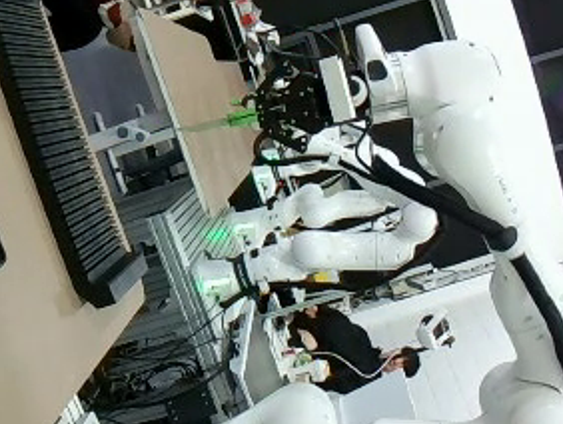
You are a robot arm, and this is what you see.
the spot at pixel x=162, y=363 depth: 226.2 cm.
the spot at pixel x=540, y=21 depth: 471.7 cm.
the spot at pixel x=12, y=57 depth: 87.7 cm.
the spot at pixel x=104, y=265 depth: 98.0 cm.
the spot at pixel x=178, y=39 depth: 224.4 cm.
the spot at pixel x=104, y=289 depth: 93.5 cm.
